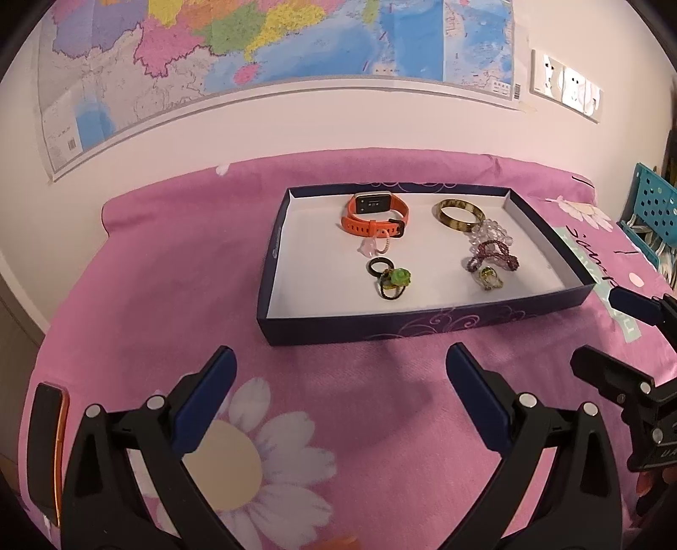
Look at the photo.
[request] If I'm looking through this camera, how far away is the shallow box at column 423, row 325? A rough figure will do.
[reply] Approximately 17 cm.
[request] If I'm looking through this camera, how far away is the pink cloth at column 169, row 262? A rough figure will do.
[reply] Approximately 25 cm.
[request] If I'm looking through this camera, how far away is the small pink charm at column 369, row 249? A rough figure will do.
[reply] Approximately 24 cm.
